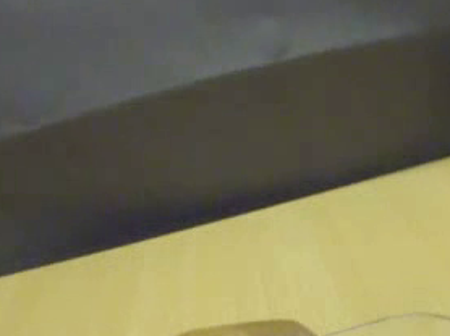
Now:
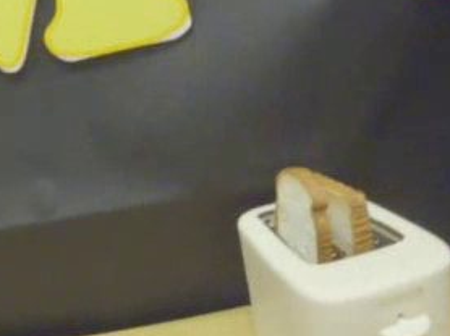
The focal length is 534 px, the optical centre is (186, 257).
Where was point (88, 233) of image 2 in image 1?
[320, 80]
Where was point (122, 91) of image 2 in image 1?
out of view
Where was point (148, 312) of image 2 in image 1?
[374, 167]
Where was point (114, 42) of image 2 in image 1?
out of view
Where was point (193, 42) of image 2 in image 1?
out of view
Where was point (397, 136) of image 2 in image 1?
out of view
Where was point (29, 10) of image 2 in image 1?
out of view
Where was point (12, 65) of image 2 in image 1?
out of view
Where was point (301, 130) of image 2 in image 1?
out of view
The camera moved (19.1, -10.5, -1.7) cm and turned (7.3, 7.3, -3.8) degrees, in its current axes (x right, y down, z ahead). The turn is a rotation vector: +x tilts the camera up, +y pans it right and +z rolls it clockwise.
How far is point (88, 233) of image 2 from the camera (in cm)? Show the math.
In image 1: (320, 80)
Lens distortion: too large to triangulate
Estimated depth ~ 57.8 cm
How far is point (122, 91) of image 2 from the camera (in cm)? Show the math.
In image 1: out of view, so can't triangulate
Estimated depth ~ 50.8 cm
